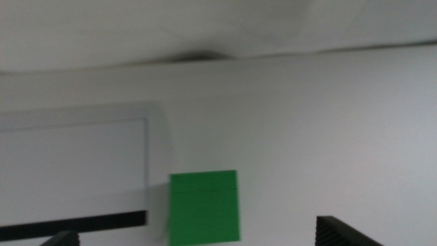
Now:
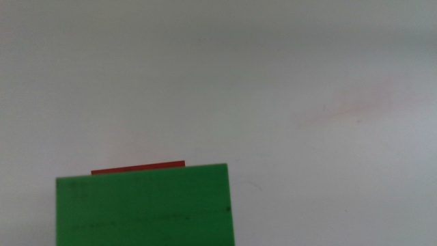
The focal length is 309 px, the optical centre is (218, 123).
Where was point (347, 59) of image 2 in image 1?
out of view
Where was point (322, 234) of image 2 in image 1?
out of view
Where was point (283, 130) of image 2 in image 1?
out of view
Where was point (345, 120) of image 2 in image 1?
out of view
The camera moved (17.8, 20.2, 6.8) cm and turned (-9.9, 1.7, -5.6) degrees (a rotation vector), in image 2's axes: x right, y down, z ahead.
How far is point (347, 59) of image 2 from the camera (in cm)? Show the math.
Same point in image 1: out of view, so can't triangulate
Depth by eye ≈ 21.9 cm
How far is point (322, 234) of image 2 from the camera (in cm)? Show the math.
Same point in image 1: out of view, so can't triangulate
Depth by eye ≈ 21.6 cm
